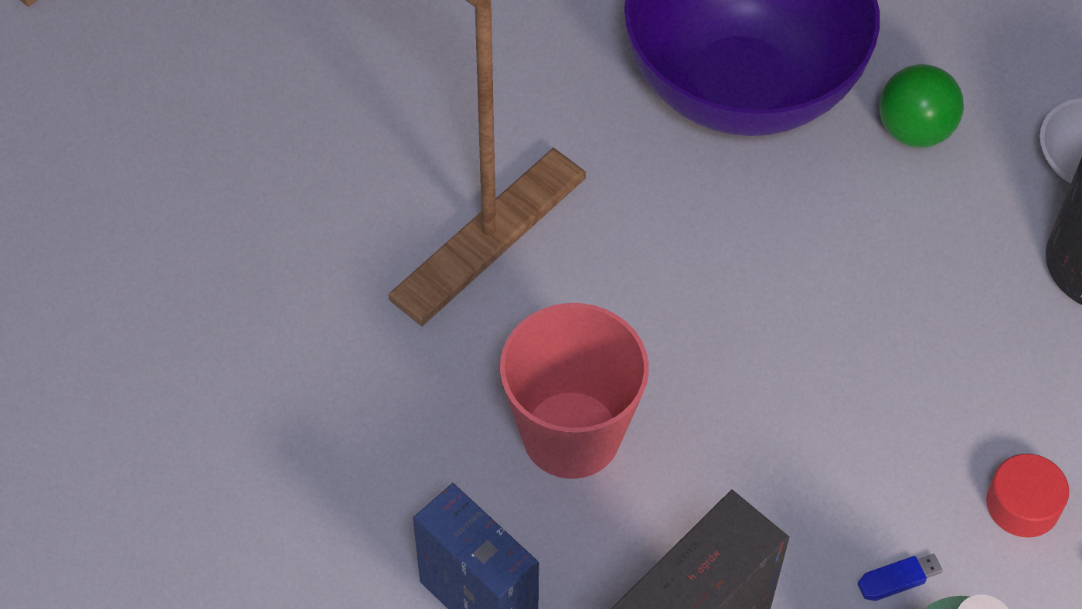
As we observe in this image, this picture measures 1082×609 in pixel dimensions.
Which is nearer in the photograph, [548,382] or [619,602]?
[619,602]

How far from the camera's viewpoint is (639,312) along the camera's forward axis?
4.355 ft

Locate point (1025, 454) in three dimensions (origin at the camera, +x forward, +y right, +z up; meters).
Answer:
(1.246, 0.298, -0.092)

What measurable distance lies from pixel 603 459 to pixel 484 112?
225 millimetres

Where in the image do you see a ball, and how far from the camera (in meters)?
[921,106], 1.354 meters

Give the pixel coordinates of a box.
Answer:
[472,557]

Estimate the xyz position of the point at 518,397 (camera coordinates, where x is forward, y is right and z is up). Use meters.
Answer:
(1.247, -0.014, -0.057)

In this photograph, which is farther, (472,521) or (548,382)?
(548,382)

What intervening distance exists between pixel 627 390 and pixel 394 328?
0.17 m

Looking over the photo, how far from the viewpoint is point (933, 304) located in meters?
1.33

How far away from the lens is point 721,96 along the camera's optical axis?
1.42m

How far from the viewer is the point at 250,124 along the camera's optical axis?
140.4 centimetres

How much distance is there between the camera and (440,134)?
4.596 ft

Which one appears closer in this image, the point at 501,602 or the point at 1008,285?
the point at 501,602

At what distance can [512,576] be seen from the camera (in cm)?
112.9

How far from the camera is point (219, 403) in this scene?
1.29 meters

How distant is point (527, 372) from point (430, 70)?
281 mm

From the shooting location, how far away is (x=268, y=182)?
4.525 ft

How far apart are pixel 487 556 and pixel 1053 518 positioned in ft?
1.16
